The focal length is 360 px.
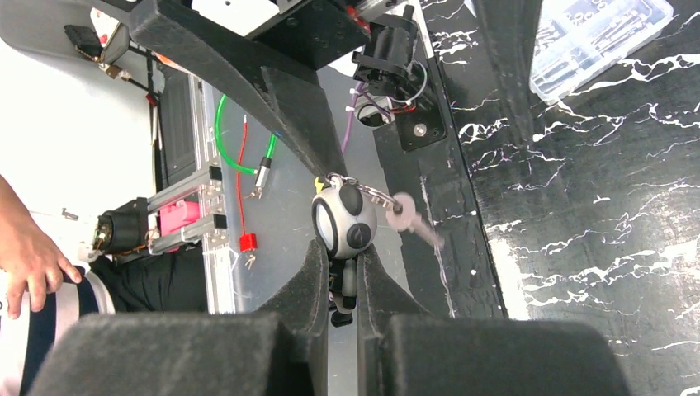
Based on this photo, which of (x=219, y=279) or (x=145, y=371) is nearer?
(x=145, y=371)

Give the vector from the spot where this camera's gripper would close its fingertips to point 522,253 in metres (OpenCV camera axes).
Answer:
(0.220, 0.046, 0.289)

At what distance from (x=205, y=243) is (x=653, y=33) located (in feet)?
2.629

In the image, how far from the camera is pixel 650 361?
363 mm

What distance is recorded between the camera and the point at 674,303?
1.170 ft

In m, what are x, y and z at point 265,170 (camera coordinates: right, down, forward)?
(-0.163, -0.060, 0.686)

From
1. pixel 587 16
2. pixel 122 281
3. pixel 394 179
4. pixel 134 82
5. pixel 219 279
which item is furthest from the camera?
pixel 134 82

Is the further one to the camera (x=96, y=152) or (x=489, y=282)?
(x=96, y=152)

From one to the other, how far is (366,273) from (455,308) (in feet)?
1.366

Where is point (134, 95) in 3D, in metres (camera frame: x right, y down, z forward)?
(-1.415, -0.696, 2.319)

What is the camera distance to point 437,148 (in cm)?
51.3

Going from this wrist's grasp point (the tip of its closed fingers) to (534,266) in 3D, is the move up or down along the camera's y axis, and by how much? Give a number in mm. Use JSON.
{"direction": "down", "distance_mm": 61}

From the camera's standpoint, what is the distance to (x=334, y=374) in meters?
0.573

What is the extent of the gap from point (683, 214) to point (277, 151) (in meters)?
0.593

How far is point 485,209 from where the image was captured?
1.531 ft

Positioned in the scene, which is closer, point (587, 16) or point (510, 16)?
point (510, 16)

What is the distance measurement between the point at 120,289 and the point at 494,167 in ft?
2.893

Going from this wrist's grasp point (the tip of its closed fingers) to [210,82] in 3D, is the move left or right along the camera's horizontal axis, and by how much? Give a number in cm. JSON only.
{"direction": "left", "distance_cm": 5.4}

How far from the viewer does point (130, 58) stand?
2.210 meters

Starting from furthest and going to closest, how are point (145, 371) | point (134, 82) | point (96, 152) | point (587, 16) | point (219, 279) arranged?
point (134, 82), point (96, 152), point (219, 279), point (587, 16), point (145, 371)

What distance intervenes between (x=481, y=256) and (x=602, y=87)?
0.793 feet

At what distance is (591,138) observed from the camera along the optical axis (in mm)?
409

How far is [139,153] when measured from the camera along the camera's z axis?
229.8cm

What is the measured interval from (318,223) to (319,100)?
9.1cm

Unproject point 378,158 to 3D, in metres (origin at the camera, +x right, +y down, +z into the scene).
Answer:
(0.044, -0.067, 0.565)

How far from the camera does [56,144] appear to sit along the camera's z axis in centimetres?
192.5

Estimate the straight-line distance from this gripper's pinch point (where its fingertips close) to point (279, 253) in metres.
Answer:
0.536
